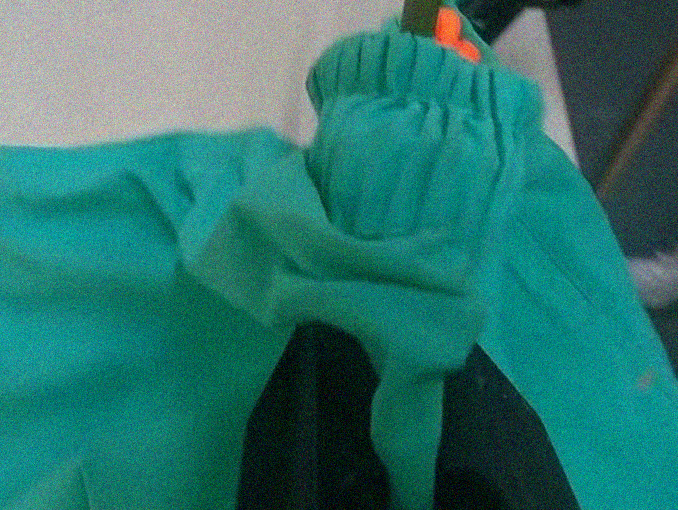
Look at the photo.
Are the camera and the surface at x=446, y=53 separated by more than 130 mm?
No.
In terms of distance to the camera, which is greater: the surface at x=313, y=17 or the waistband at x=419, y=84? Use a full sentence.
When the surface at x=313, y=17 and the waistband at x=419, y=84 are compared by camera distance, the farther is the surface at x=313, y=17.
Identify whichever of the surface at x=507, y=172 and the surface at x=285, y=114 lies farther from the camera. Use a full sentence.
Comparing the surface at x=285, y=114 and the surface at x=507, y=172, the more distant object is the surface at x=285, y=114.
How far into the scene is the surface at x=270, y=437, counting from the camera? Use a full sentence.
The picture puts the surface at x=270, y=437 at a depth of 62 mm.
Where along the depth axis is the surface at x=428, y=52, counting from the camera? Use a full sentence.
The distance from the camera to the surface at x=428, y=52 is 81 mm.
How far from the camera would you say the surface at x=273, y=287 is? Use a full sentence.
Looking through the camera, the surface at x=273, y=287 is about 73 mm away.
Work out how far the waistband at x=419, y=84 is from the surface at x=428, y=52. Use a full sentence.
Going straight from the waistband at x=419, y=84 to the surface at x=428, y=52 covers 5 mm.
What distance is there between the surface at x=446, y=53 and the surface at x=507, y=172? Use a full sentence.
Measured in 3D, the distance from the surface at x=446, y=53 to the surface at x=507, y=172 is 20 mm.
